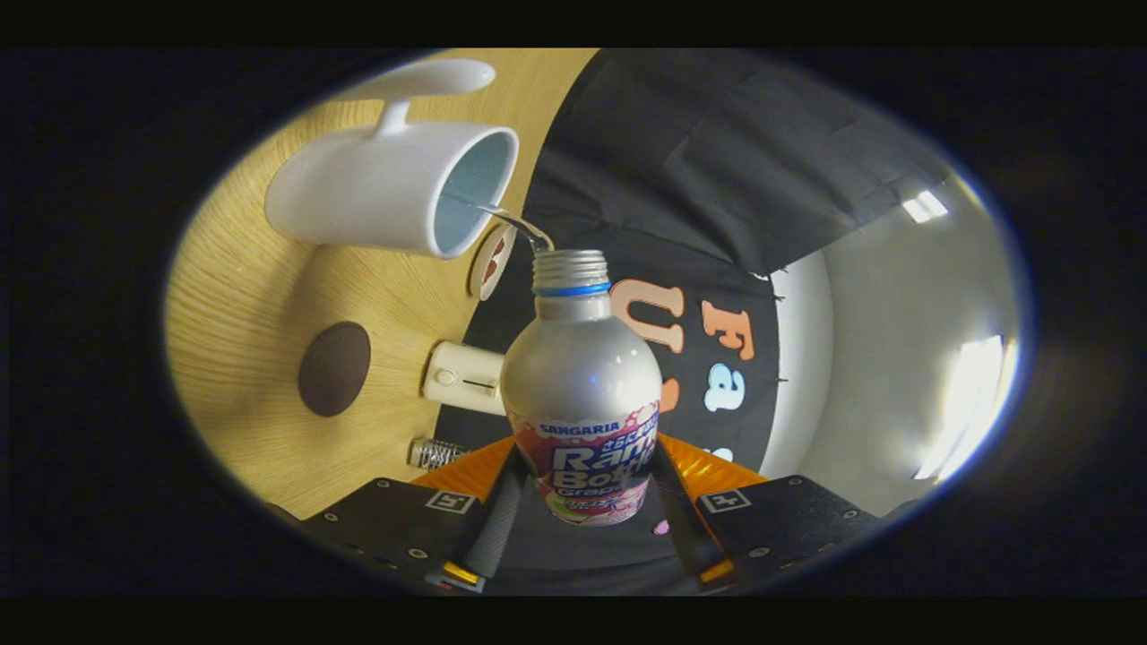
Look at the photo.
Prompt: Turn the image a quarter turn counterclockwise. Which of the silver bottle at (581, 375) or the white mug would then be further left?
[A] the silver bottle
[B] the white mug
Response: [B]

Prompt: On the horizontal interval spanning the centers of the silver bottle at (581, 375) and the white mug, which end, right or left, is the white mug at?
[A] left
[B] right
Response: [A]

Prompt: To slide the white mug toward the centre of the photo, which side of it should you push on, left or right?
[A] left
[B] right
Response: [A]

